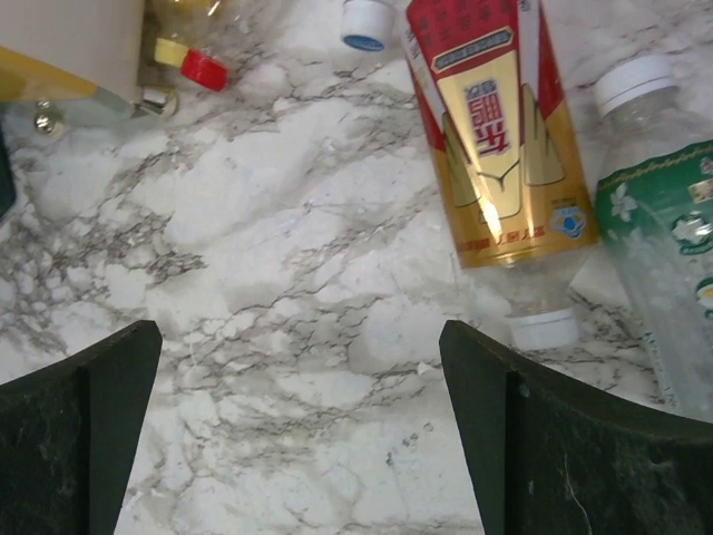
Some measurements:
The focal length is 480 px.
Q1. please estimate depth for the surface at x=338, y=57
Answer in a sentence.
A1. The estimated depth of the surface at x=338, y=57 from the camera is 328 mm.

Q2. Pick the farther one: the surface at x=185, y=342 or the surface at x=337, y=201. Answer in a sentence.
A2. Between the surface at x=185, y=342 and the surface at x=337, y=201, the more distant from the lens is the surface at x=185, y=342.

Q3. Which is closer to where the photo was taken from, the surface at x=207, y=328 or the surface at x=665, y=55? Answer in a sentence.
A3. Between the surface at x=207, y=328 and the surface at x=665, y=55, the one closer to the camera is the surface at x=665, y=55.

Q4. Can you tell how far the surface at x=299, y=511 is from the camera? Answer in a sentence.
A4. From the lens, the surface at x=299, y=511 is about 346 mm away.

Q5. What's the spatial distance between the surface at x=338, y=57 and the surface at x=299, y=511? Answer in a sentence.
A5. The vector from the surface at x=338, y=57 to the surface at x=299, y=511 has a length of 321 mm.

